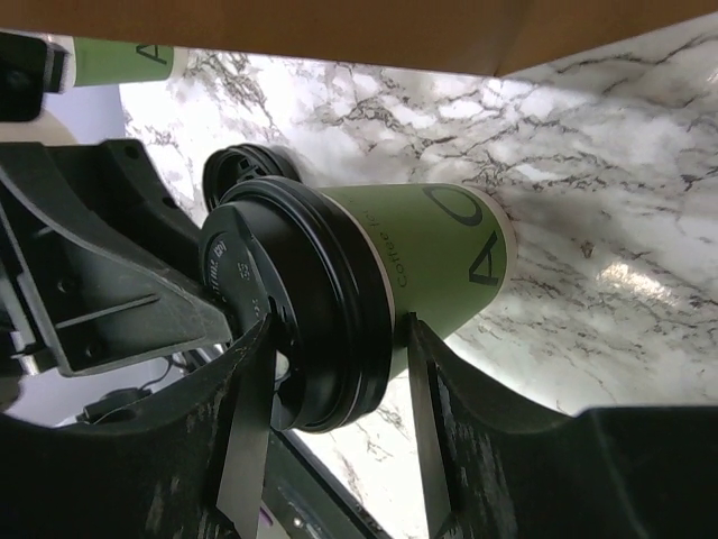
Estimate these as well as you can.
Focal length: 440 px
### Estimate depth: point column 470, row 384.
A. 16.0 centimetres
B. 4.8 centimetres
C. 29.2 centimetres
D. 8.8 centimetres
D.

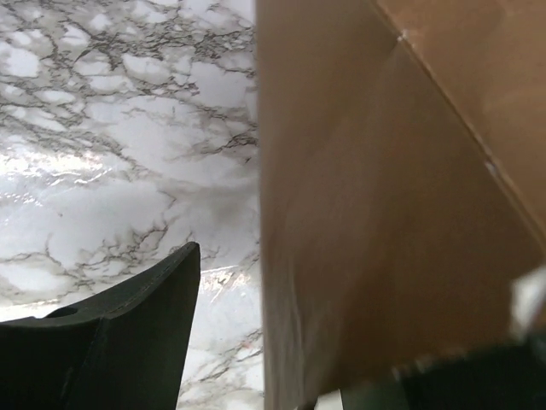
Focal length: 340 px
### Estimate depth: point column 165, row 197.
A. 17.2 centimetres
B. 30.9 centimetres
B.

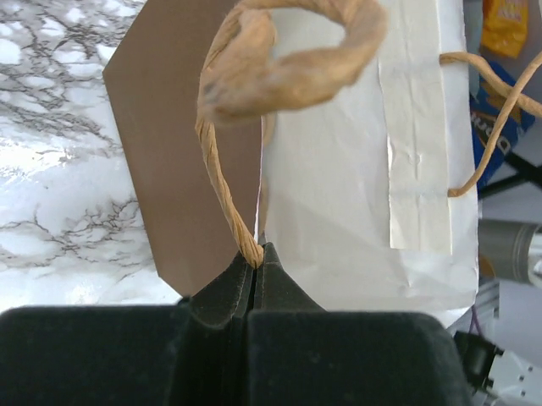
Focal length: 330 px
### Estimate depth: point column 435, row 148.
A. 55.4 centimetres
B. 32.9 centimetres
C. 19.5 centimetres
C.

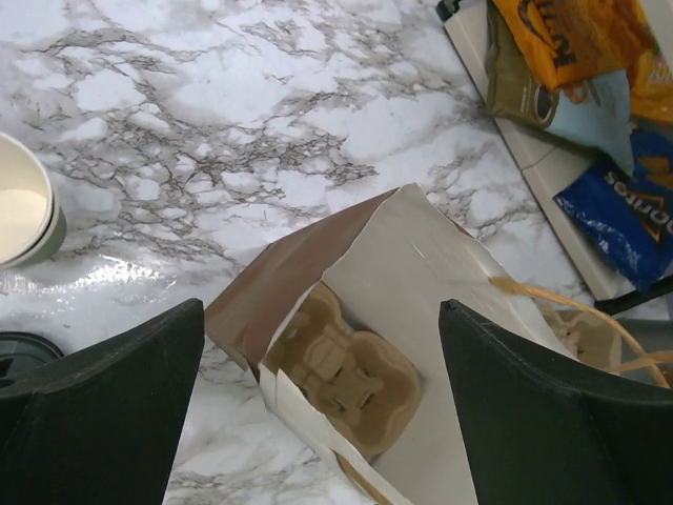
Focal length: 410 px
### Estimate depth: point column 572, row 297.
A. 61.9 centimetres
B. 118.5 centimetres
A.

